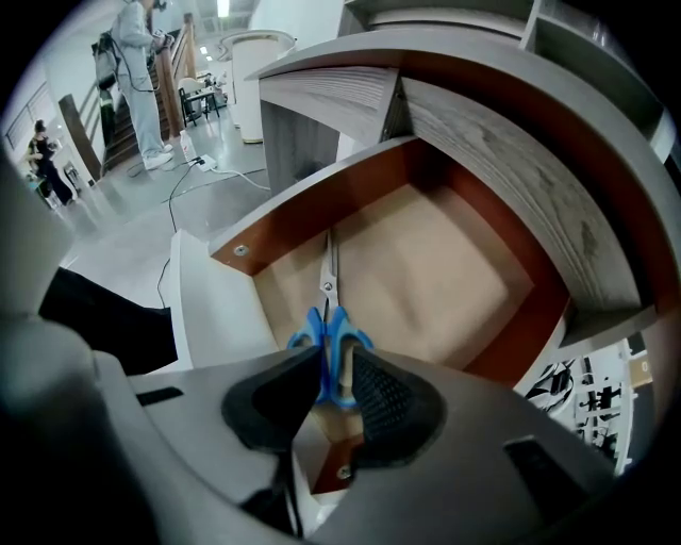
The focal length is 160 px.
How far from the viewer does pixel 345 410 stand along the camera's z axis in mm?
104

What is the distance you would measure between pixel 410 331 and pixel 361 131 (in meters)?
0.19

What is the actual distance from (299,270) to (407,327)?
10.8cm

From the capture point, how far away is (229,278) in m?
0.12

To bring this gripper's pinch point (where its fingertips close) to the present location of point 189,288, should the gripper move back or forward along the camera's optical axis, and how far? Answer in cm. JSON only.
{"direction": "back", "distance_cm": 3.2}

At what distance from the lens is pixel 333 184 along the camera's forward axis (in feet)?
0.39

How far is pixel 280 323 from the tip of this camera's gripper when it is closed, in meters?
0.06

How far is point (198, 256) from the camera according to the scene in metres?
0.09

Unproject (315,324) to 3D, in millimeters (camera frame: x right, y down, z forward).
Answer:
(-19, 44, 126)

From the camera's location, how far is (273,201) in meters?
0.11

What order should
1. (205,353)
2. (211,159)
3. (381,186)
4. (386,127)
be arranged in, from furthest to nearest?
(211,159), (381,186), (386,127), (205,353)

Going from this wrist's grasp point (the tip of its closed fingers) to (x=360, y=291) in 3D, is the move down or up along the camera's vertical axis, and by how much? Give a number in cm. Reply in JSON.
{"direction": "up", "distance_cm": 3.5}

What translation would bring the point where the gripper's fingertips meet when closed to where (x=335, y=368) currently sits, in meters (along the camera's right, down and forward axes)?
(0.005, 0.024, 0.006)

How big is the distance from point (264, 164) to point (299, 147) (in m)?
0.26

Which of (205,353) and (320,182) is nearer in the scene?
(205,353)

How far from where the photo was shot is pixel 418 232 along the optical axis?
14.1 cm

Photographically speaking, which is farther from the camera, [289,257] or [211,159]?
[211,159]

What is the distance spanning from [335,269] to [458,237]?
122 mm

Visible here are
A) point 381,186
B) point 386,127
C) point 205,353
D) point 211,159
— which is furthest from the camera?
point 211,159

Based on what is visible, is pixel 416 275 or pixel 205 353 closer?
pixel 205 353

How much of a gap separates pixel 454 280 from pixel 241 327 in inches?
6.92

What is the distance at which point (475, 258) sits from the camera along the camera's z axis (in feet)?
0.40

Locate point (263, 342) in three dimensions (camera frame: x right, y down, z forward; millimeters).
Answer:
(-62, 60, 118)

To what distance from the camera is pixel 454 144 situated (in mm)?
84

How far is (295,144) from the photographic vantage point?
57.1 cm

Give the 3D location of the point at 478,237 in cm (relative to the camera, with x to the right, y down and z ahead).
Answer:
(13.8, -3.1, 12.7)

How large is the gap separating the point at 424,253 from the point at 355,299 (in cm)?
7.4
